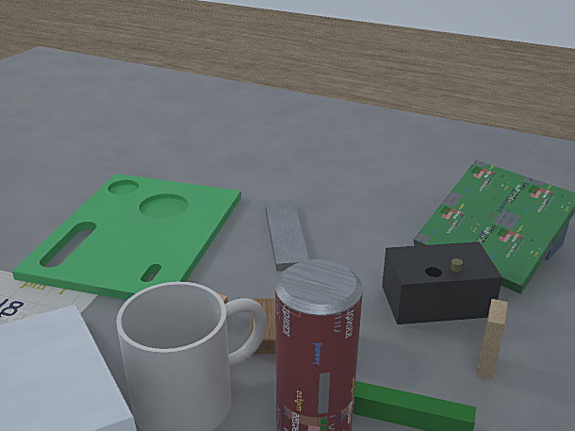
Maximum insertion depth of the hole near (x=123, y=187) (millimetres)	6
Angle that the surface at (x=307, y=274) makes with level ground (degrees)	0
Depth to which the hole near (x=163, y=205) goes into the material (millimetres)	6
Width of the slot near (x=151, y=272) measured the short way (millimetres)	12
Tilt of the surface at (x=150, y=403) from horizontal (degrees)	90
